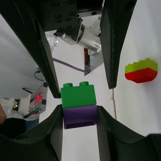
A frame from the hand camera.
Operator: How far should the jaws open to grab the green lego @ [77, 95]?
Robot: Approx. 1.9 cm.
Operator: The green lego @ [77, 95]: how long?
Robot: Approx. 3.1 cm.
